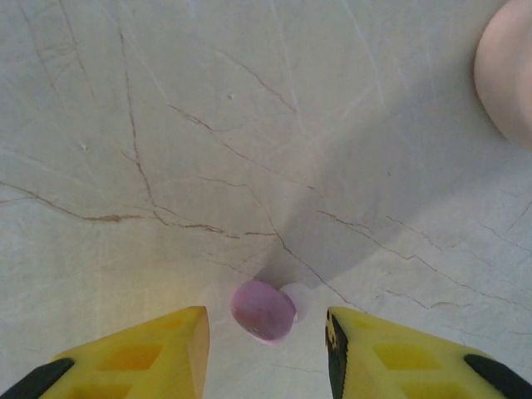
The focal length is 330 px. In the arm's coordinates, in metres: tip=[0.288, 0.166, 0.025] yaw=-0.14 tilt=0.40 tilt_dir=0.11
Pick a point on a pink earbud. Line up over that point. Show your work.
Pink earbud: pixel (263, 312)
Going straight down, the gripper lands at: (267, 323)
Error right in the picture ≈ 0.000 m
Error up in the picture ≈ 0.003 m
Picture right, in the arm's axes = (cos(yaw), sin(yaw)) = (cos(-0.14), sin(-0.14)) = (0.990, -0.140)
Picture up, in the arm's axes = (-sin(yaw), cos(yaw)) = (0.140, 0.990)
Move = error right × picture right + error up × picture up = 0.000 × (0.990, -0.140) + 0.003 × (0.140, 0.990) = (0.000, 0.003) m
New position = tip + move = (0.288, 0.166) + (0.000, 0.003) = (0.288, 0.169) m
Length of the move = √(0.000² + 0.003²) = 0.003 m
Lined up already (within 0.02 m)? 0.003 < 0.02, so yes
